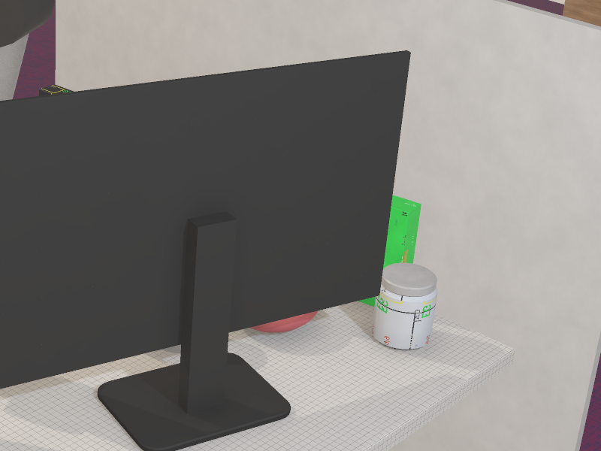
The monitor at [191, 229] has a depth from the camera of 1.57 meters.
The estimated depth of the jar at [405, 307] from the camera is 1.85 meters.
The segment joining the jar at [405, 307] and the monitor at [191, 229] has a length of 0.41 meters.
From the viewpoint of this photo, the spot at [429, 256] is 2.34 meters away.
Of the spot at [542, 300] and the spot at [134, 15], the one with the larger depth is the spot at [134, 15].
In this photo, of the spot at [137, 401] and the spot at [67, 154], the more distant one is the spot at [137, 401].
